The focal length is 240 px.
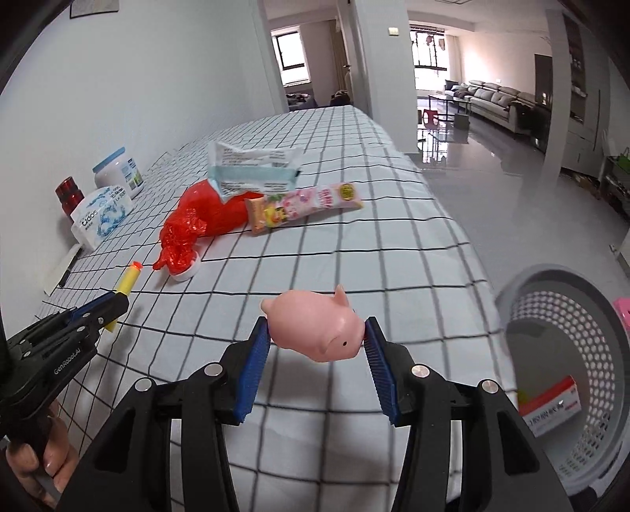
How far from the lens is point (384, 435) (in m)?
0.113

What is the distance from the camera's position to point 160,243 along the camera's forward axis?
30.6cm

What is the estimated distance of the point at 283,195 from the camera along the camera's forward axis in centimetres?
26.6

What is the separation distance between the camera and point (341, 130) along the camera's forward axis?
1.795 ft

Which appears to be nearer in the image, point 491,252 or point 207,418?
point 207,418

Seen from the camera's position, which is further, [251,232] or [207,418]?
[251,232]

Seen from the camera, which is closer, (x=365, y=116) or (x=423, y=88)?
(x=365, y=116)

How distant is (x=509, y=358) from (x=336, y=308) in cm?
13.6

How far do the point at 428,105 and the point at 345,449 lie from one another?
17.232 feet

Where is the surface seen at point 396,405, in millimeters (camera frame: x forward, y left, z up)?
(62, -24, -41)

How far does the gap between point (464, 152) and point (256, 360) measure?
303.1 centimetres

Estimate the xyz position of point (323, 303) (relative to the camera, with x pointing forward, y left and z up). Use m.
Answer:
(0.114, -0.004, -0.016)

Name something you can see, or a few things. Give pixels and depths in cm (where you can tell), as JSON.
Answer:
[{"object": "grey perforated plastic basket", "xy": [571, 315]}, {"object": "red-and-white carton", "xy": [549, 406]}, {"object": "pink rubber toy pig", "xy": [315, 329], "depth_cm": 10.6}, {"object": "checked white tablecloth", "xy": [354, 252], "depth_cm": 22.3}]

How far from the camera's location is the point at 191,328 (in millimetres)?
191

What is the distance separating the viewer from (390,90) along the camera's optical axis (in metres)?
1.606

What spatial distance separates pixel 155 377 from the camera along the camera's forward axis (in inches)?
6.21

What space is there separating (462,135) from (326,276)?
3739mm

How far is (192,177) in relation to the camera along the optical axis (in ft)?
1.573
